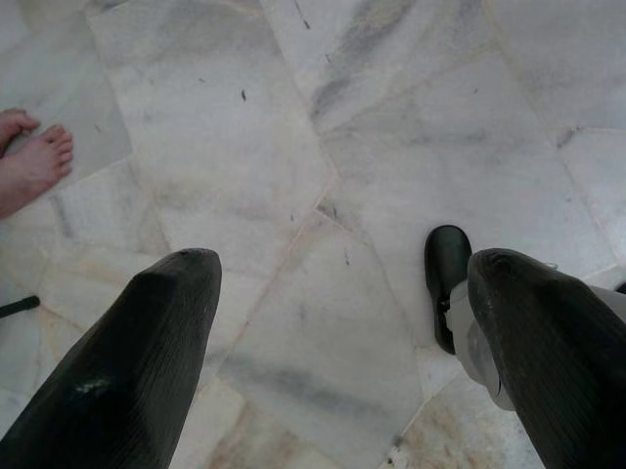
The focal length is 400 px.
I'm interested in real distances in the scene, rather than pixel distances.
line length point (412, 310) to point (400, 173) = 22.3 centimeters
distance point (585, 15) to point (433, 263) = 45.4 centimeters
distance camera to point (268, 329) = 67.1 centimeters
